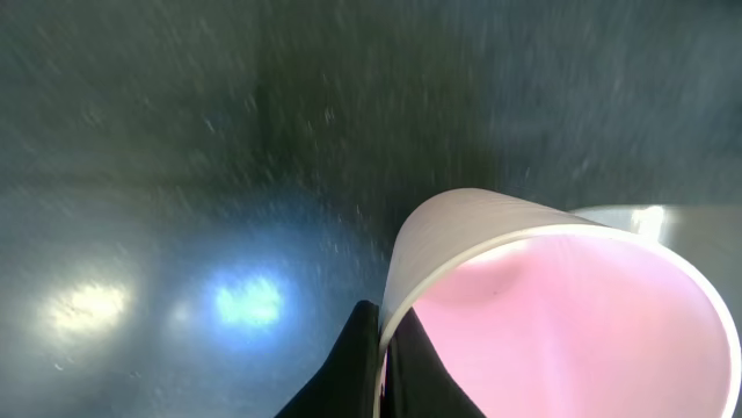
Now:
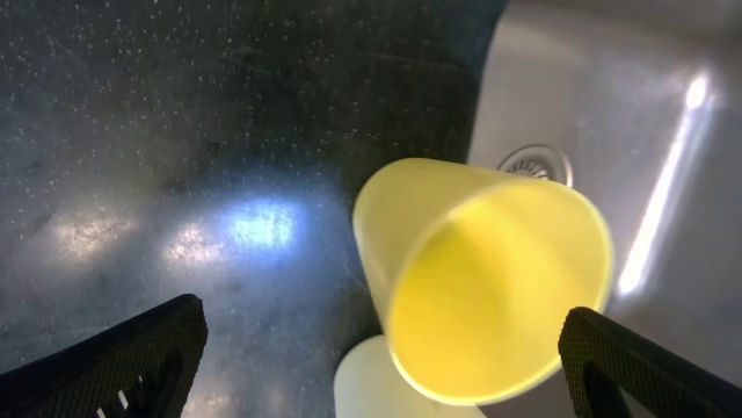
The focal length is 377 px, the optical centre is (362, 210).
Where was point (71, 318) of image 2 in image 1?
out of view
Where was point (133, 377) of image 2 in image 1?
on the gripper
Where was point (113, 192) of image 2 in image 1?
out of view
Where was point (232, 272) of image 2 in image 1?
out of view
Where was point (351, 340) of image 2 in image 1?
out of view
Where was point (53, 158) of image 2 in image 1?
out of view
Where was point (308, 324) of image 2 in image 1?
out of view
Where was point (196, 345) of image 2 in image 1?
on the gripper
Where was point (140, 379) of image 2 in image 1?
on the gripper
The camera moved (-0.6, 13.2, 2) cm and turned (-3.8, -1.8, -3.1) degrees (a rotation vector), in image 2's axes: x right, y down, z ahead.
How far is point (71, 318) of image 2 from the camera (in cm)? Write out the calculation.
Same point in image 1: out of view, so can't triangulate
Depth ≈ 15.5 cm
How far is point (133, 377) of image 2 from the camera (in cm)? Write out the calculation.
Same point in image 1: it moves with the camera, so can't triangulate
Depth ≈ 7.1 cm
